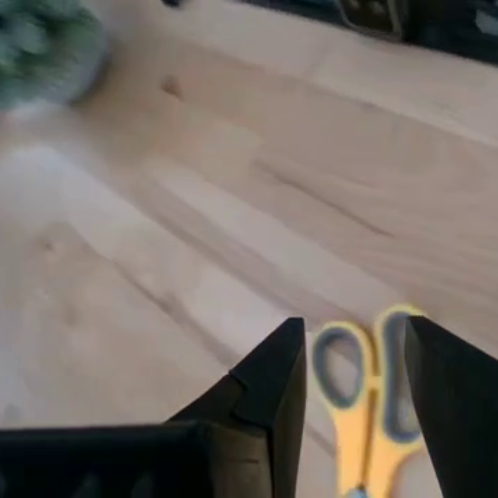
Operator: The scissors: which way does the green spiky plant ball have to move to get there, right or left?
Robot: right
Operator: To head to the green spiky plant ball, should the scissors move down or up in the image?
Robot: up
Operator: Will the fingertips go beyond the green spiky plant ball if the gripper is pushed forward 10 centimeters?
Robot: no
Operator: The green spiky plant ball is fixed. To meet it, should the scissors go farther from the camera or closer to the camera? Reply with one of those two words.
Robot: farther
